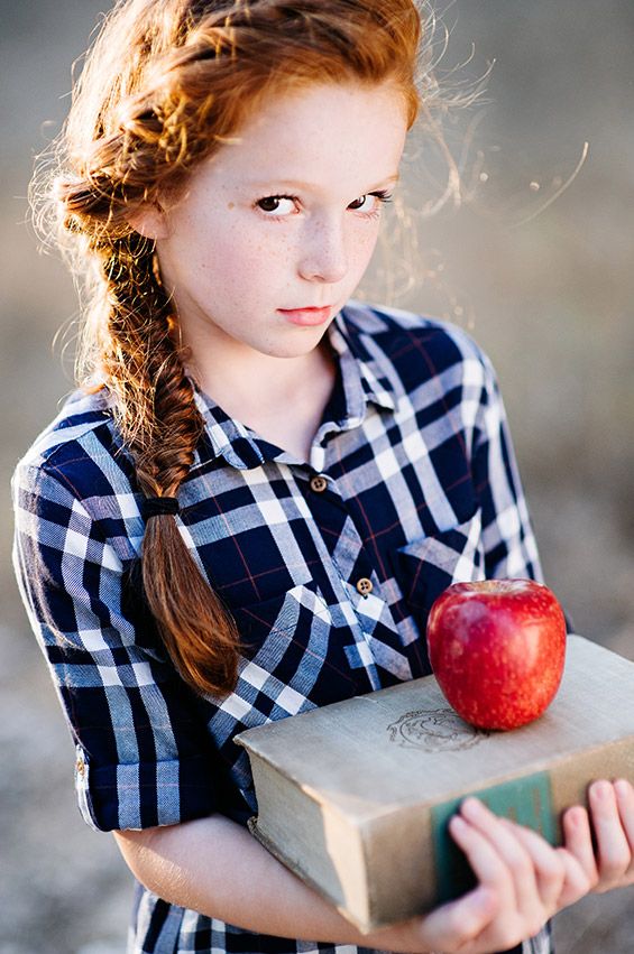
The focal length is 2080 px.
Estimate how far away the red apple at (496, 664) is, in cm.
121.4
